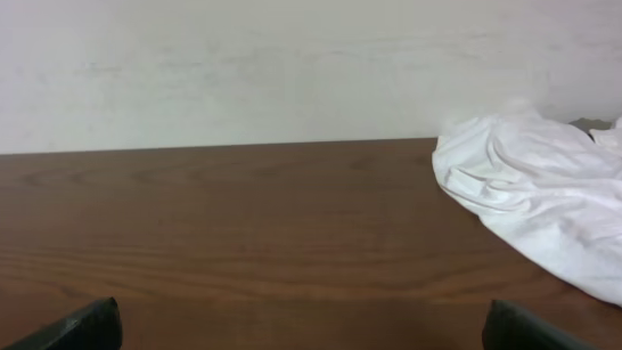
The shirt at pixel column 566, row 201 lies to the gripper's right.
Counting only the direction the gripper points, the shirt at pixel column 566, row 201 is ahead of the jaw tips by twenty-six centimetres.
